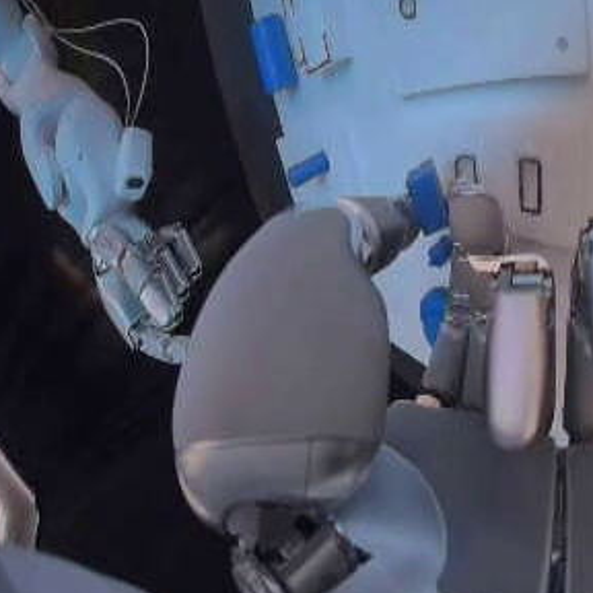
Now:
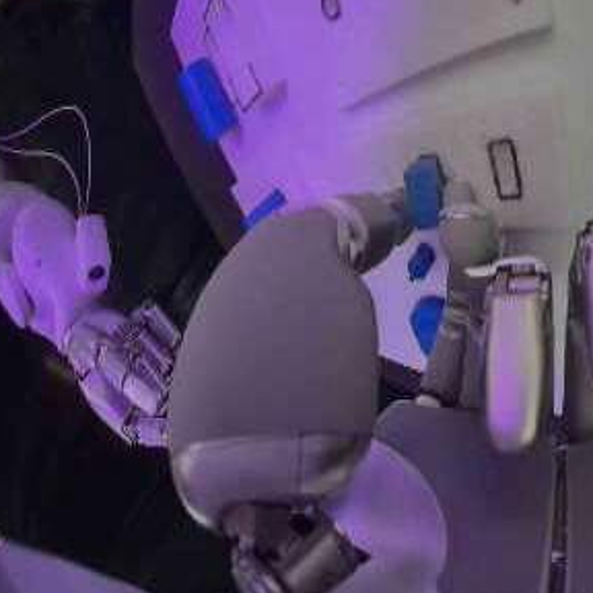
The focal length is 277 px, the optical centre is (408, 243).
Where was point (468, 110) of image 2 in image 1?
[508, 126]
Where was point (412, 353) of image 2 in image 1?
[419, 343]
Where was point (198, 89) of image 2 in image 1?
[266, 42]
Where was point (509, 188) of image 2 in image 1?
[531, 202]
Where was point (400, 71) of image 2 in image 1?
[457, 78]
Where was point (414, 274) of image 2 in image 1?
[434, 260]
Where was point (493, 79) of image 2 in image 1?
[533, 106]
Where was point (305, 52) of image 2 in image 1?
[377, 38]
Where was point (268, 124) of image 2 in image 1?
[327, 91]
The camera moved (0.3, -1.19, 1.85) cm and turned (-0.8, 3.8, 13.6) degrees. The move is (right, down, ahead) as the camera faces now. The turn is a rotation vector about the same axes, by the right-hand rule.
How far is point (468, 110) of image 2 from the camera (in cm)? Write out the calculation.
In image 1: (508, 126)
Lens distortion: too large to triangulate
Depth ≈ 10.9 cm
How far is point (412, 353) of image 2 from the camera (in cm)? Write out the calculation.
In image 1: (419, 343)
Lens distortion: too large to triangulate
Depth ≈ 26.7 cm
